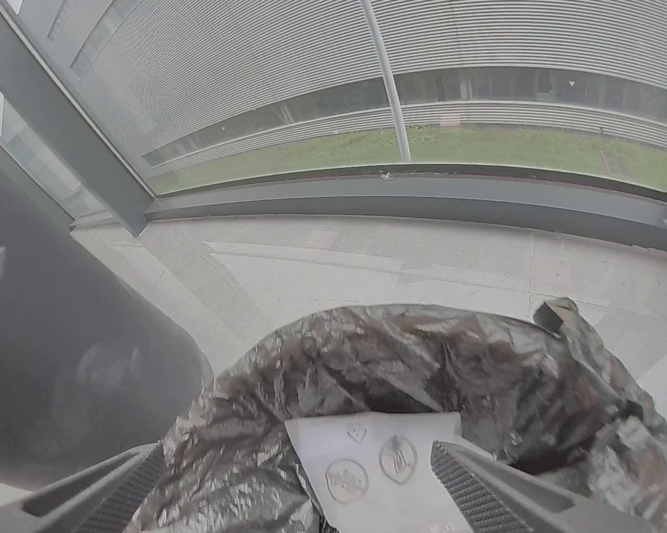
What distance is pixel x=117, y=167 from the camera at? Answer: Pixel x=117, y=167 lies at roughly 81.4 centimetres from the camera.
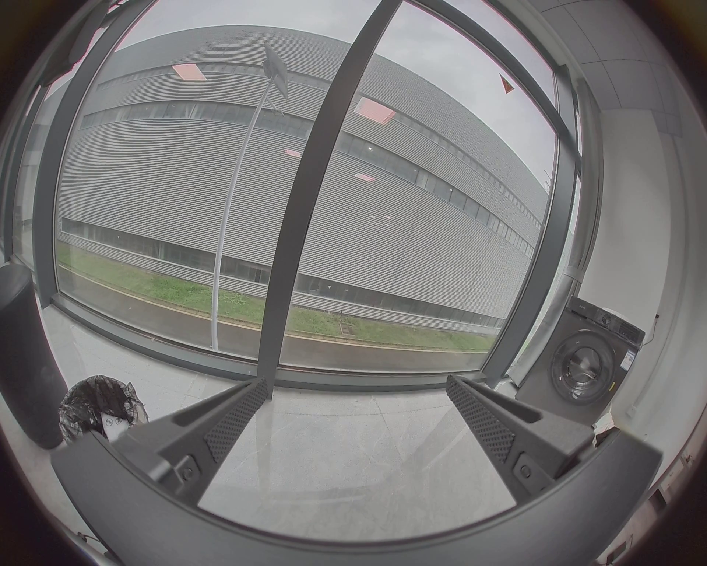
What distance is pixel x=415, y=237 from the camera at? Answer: Pixel x=415, y=237 lies at roughly 74.5 centimetres from the camera.
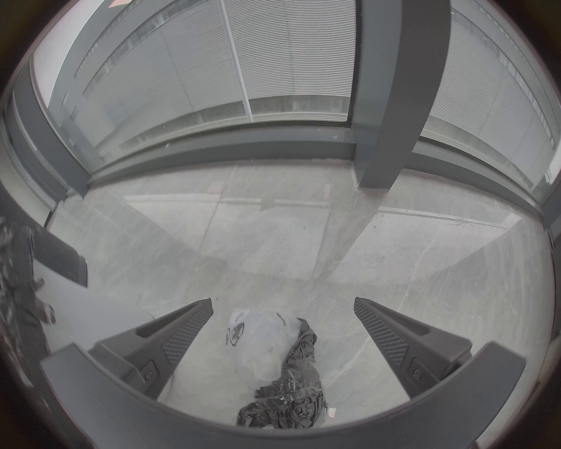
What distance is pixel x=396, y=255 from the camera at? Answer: Pixel x=396, y=255 lies at roughly 19.1 centimetres from the camera.
